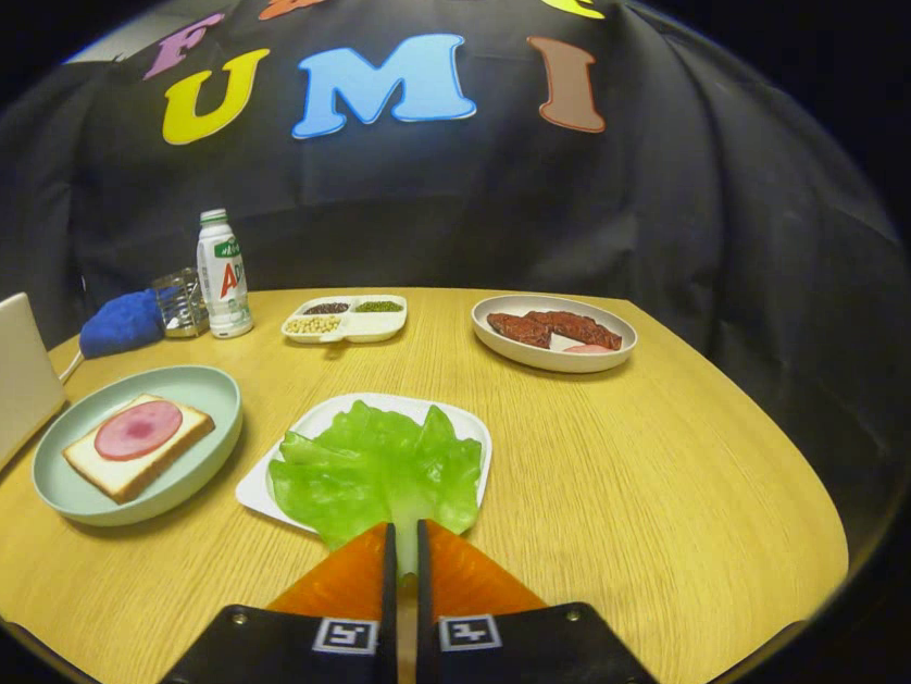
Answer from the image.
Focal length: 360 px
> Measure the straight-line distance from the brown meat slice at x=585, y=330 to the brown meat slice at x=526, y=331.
~8.5 centimeters
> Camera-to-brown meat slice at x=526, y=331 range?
~39.3 centimeters
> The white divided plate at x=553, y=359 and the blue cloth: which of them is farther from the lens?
the blue cloth
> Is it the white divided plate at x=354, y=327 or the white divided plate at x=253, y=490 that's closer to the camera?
the white divided plate at x=253, y=490
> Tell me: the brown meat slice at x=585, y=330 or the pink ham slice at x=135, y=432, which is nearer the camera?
the pink ham slice
